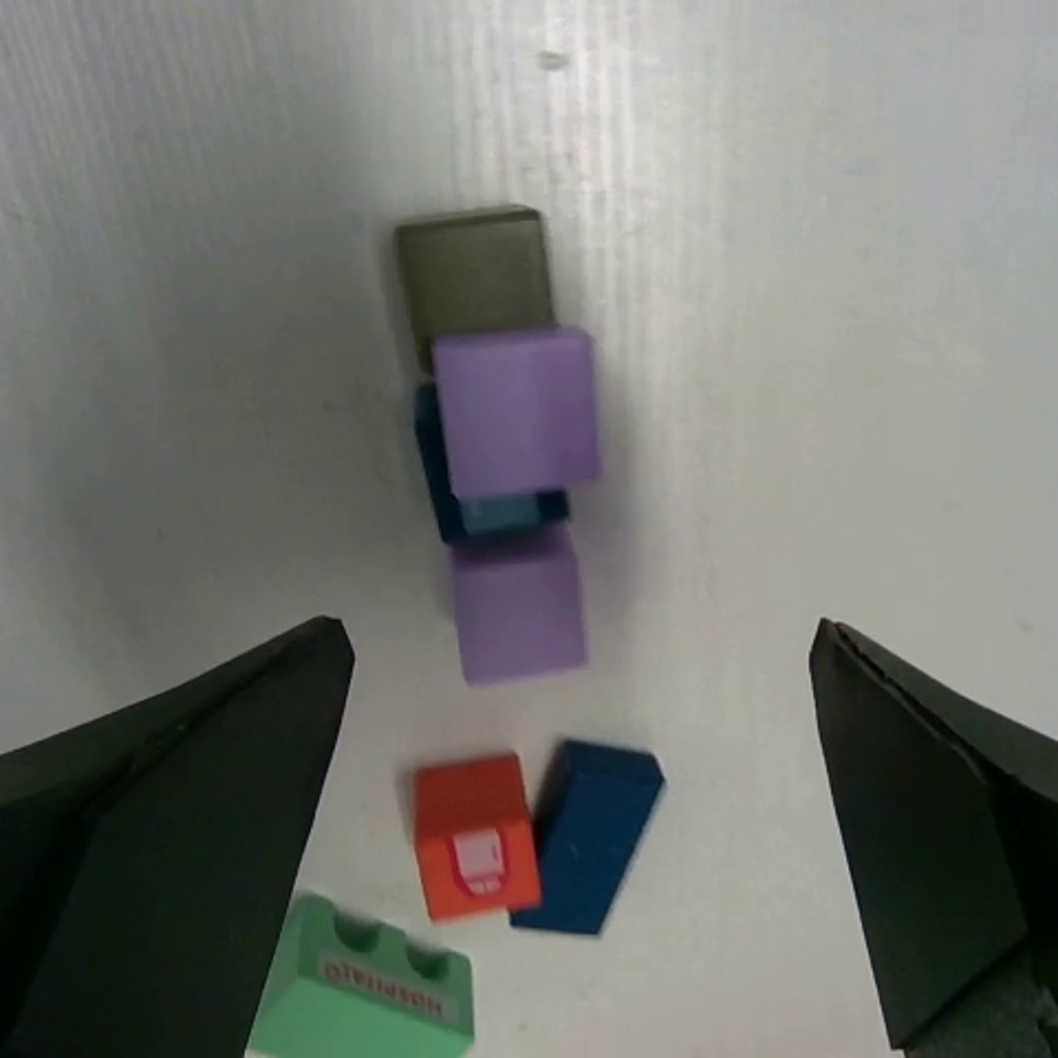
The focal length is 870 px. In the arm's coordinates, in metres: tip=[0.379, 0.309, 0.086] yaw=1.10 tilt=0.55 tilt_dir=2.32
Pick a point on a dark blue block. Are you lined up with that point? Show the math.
Dark blue block: at (466, 519)
Where the gripper would land: (543, 537)
Gap right in the picture ≈ -0.017 m
Gap up in the picture ≈ 0.007 m
Picture right, in the arm's axes = (cos(yaw), sin(yaw)) = (cos(1.10), sin(1.10)) = (0.454, 0.891)
Picture up, in the arm's axes = (-sin(yaw), cos(yaw)) = (-0.891, 0.454)
Move = gap right × picture right + gap up × picture up = -0.017 × (0.454, 0.891) + 0.007 × (-0.891, 0.454) = (-0.014, -0.012) m
Goal = tip + move = (0.379, 0.309) + (-0.014, -0.012) = (0.365, 0.297) m
Distance to move = √((-0.014)² + (-0.012)²) = 0.018 m
Lined up (within 0.02 m)? 0.018 < 0.02, so yes
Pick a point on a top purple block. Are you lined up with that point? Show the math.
Top purple block: at (514, 386)
Where the gripper would land: (543, 537)
Gap right in the picture ≈ -0.007 m
Gap up in the picture ≈ 0.038 m
Picture right, in the arm's axes = (cos(yaw), sin(yaw)) = (cos(1.10), sin(1.10)) = (0.454, 0.891)
Picture up, in the arm's axes = (-sin(yaw), cos(yaw)) = (-0.891, 0.454)
Move = gap right × picture right + gap up × picture up = -0.007 × (0.454, 0.891) + 0.038 × (-0.891, 0.454) = (-0.037, 0.011) m
Goal = tip + move = (0.379, 0.309) + (-0.037, 0.011) = (0.342, 0.320) m
Distance to move = √((-0.037)² + 0.011²) = 0.039 m
Lined up (within 0.02 m)? 0.039 ≥ 0.02, so no
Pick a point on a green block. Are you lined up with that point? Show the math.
Green block: at (474, 274)
Where the gripper would land: (543, 537)
Gap right in the picture ≈ -0.012 m
Gap up in the picture ≈ 0.058 m
Picture right, in the arm's axes = (cos(yaw), sin(yaw)) = (cos(1.10), sin(1.10)) = (0.454, 0.891)
Picture up, in the arm's axes = (-sin(yaw), cos(yaw)) = (-0.891, 0.454)
Move = gap right × picture right + gap up × picture up = -0.012 × (0.454, 0.891) + 0.058 × (-0.891, 0.454) = (-0.057, 0.016) m
Goal = tip + move = (0.379, 0.309) + (-0.057, 0.016) = (0.322, 0.325) m
Distance to move = √((-0.057)² + 0.016²) = 0.059 m
Lined up (within 0.02 m)? 0.059 ≥ 0.02, so no
